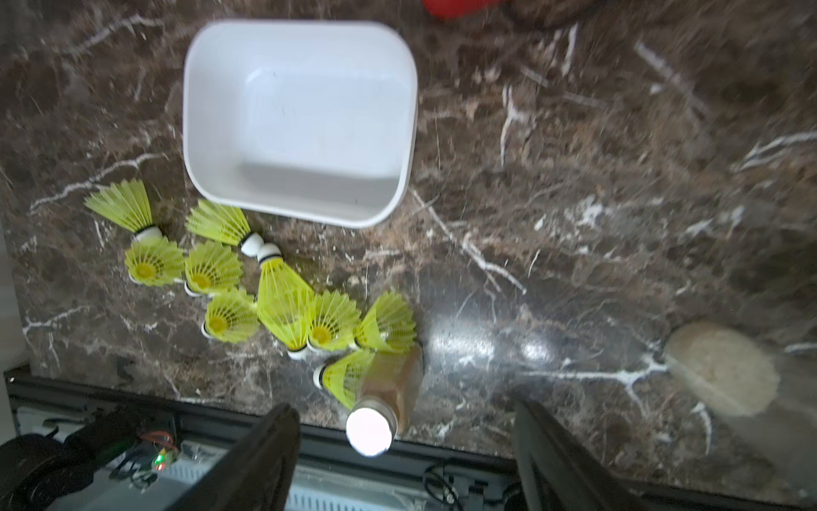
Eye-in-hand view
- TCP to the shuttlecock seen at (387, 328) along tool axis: 178 mm
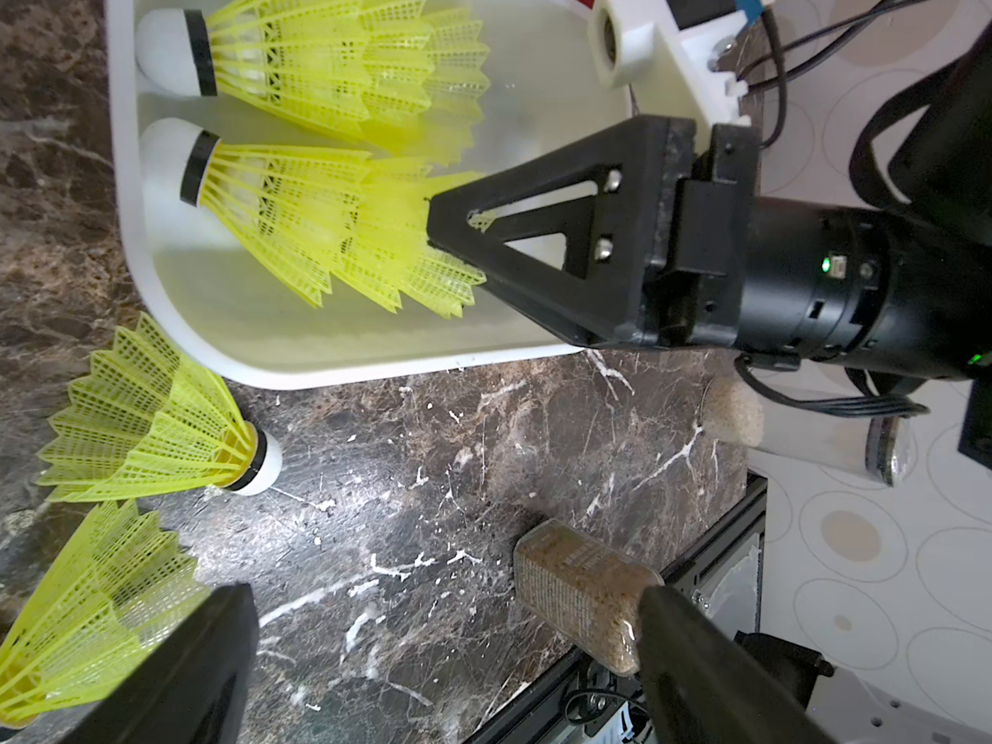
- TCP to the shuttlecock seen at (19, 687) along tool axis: 25 mm
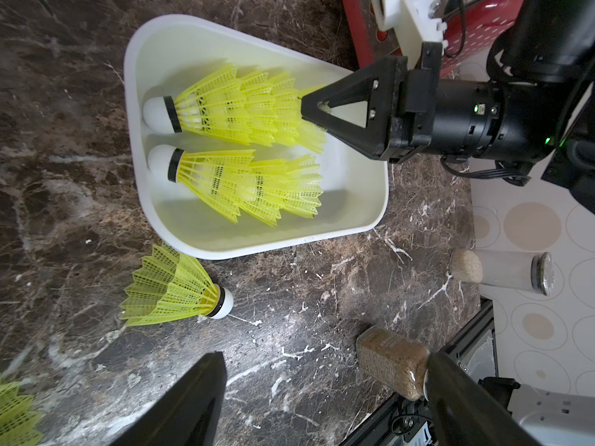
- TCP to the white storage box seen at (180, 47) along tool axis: 161 mm
